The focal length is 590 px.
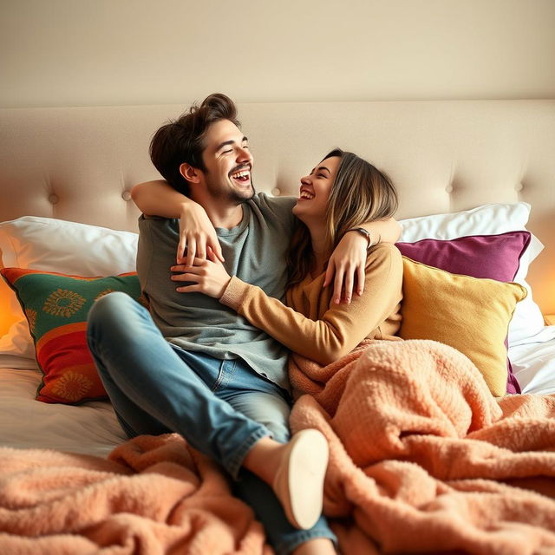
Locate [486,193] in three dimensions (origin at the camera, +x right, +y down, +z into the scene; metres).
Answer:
(0.72, -0.29, 2.05)

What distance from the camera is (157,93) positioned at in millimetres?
2129

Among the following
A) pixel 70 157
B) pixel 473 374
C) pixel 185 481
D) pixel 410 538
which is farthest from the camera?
pixel 70 157

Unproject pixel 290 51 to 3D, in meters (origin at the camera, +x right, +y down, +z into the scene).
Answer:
(0.05, -0.82, 2.13)

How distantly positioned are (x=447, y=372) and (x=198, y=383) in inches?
18.2

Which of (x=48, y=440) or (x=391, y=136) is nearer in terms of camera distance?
(x=48, y=440)

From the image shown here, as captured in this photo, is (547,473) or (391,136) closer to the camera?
(547,473)

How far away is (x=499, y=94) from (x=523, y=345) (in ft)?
3.24

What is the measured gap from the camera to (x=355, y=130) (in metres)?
2.04

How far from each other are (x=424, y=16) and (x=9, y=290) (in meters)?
1.76

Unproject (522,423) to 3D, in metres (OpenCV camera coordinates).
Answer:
(0.42, 0.25, 1.03)

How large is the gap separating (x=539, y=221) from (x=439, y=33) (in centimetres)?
77

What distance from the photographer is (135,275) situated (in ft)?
5.57

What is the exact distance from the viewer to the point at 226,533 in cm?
84

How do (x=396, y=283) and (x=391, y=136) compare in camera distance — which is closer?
(x=396, y=283)

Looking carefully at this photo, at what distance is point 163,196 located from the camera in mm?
1508

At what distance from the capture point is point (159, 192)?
5.01ft

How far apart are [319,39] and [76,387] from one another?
1466 mm

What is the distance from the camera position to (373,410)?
101cm

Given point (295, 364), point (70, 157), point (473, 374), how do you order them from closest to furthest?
point (473, 374) < point (295, 364) < point (70, 157)

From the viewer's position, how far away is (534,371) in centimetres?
158

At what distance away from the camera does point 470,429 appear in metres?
1.13

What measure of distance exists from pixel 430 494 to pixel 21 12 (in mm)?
2036
